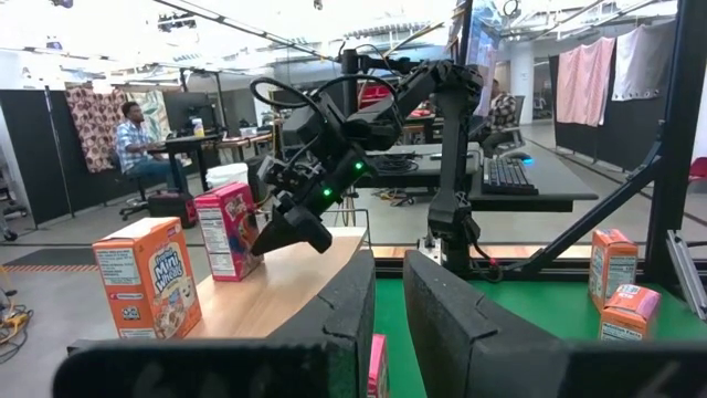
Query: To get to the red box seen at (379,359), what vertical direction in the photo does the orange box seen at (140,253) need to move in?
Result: Down
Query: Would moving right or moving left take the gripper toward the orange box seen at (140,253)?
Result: Left
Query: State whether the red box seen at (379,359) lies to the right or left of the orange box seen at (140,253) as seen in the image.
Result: Right
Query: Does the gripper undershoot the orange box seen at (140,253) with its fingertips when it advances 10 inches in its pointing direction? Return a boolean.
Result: False
